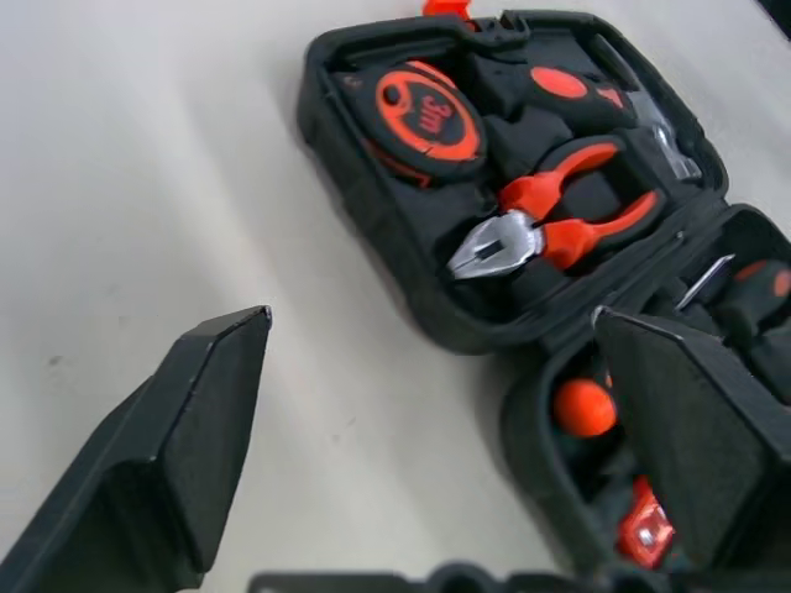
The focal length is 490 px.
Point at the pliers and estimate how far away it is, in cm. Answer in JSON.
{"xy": [509, 240], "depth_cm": 18.7}
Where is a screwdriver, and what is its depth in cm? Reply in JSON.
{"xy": [759, 289], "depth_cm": 25.3}
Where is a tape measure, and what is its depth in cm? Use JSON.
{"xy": [422, 126], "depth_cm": 19.1}
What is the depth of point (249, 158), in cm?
18.4
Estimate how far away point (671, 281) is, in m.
0.232
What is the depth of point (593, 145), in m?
0.238
